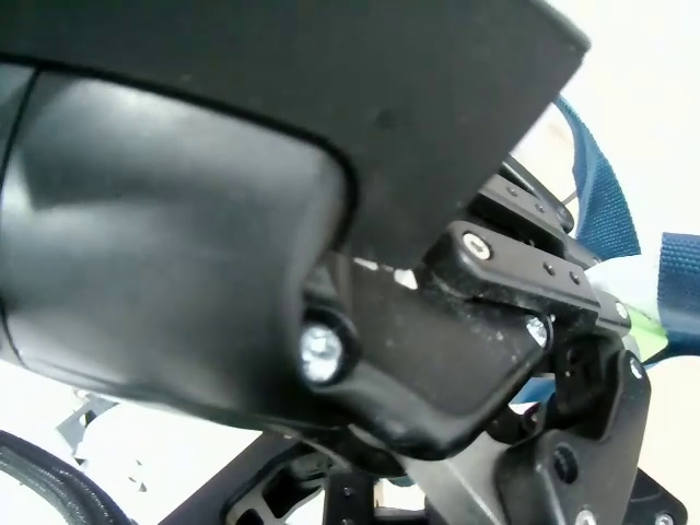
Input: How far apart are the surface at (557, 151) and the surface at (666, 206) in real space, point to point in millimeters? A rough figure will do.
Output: Close to 103 mm.
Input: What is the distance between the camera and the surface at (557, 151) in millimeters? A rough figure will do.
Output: I'd say 278 mm.
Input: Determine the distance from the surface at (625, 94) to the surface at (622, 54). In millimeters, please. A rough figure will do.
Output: Straight line: 37 mm.
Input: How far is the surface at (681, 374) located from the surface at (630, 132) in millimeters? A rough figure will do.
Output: Roughly 205 mm in a straight line.
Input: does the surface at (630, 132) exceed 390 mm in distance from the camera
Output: no
